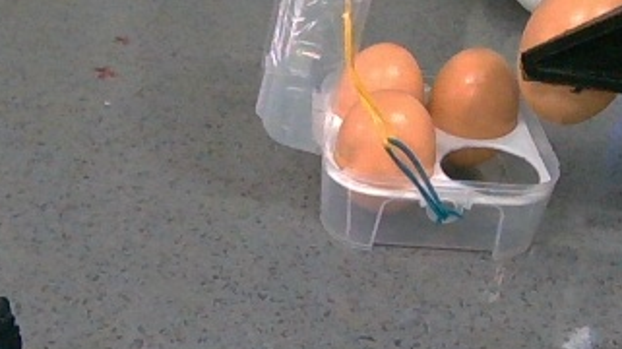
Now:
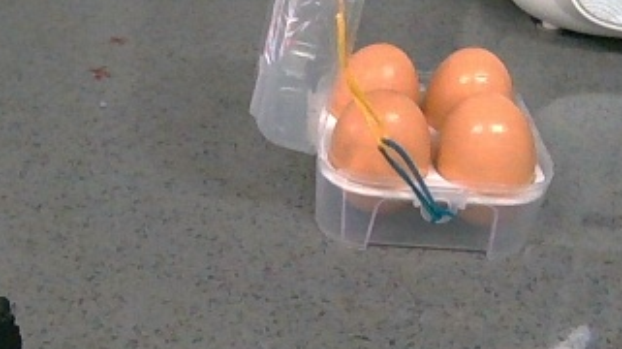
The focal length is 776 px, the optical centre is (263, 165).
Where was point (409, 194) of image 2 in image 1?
[415, 194]
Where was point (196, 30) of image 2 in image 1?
[200, 29]
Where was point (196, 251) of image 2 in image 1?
[201, 250]
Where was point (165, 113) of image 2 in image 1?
[170, 112]
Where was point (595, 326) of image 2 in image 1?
[601, 327]
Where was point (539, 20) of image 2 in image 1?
hidden
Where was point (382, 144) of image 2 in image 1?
[388, 144]
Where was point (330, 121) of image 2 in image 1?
[336, 121]
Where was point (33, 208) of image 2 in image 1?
[38, 207]
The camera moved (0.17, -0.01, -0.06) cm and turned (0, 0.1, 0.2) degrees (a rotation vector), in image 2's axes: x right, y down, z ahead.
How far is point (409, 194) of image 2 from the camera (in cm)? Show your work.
Match in image 1: (415, 194)
Lens distortion: small
Corrected for the turn = (415, 194) rotated by (0, -0.1, -0.2) degrees = (414, 193)
Parallax in x = 414 - 409 = 5 px, too small to triangulate
Estimated depth ~ 31.4 cm
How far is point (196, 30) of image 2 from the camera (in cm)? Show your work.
Match in image 1: (200, 29)
Lens distortion: small
Corrected for the turn = (200, 29) rotated by (0, -0.1, -0.2) degrees = (198, 29)
Parallax in x = 198 - 196 = 2 px, too small to triangulate
Estimated depth ~ 52.8 cm
